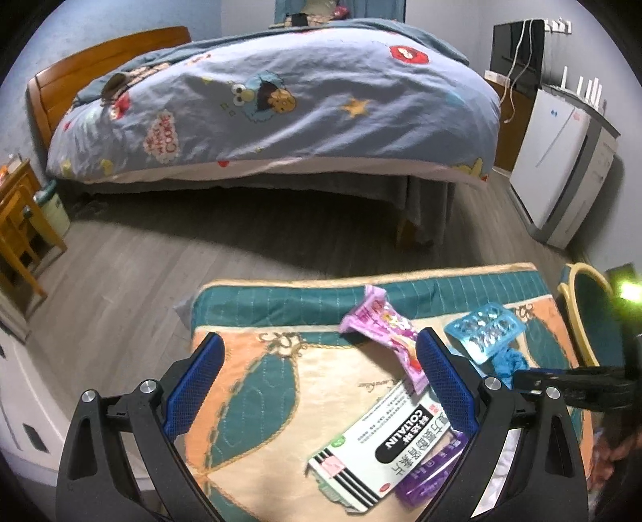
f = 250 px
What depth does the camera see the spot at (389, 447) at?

approx. 16.2 centimeters

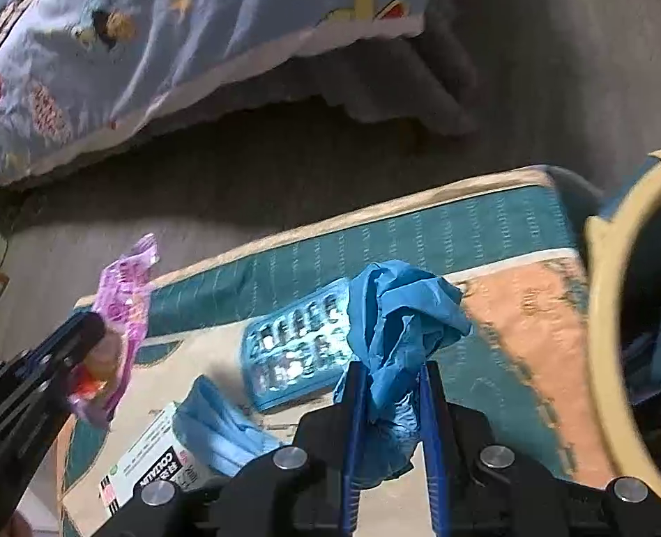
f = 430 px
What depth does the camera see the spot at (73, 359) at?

approx. 20.1 centimeters

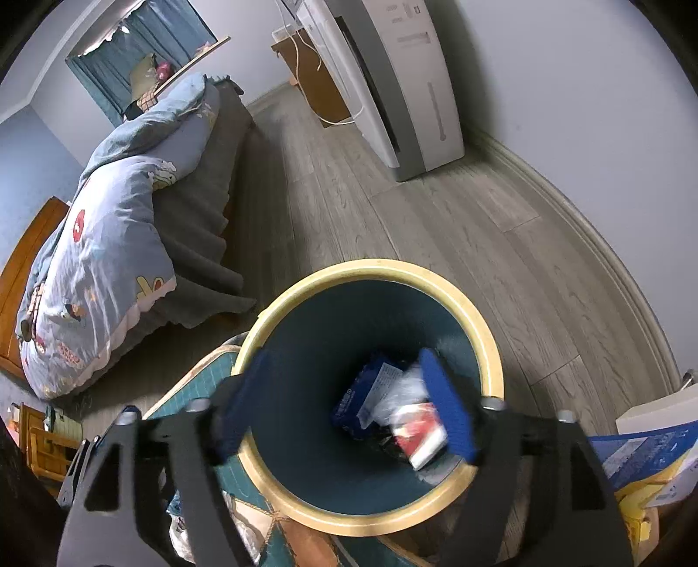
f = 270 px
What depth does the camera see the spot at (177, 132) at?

approx. 57.9 centimeters

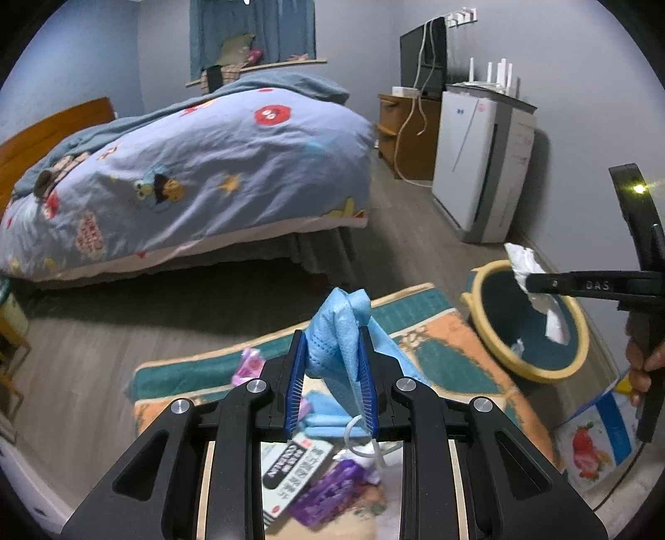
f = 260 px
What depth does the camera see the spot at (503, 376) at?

approx. 27.8 centimeters

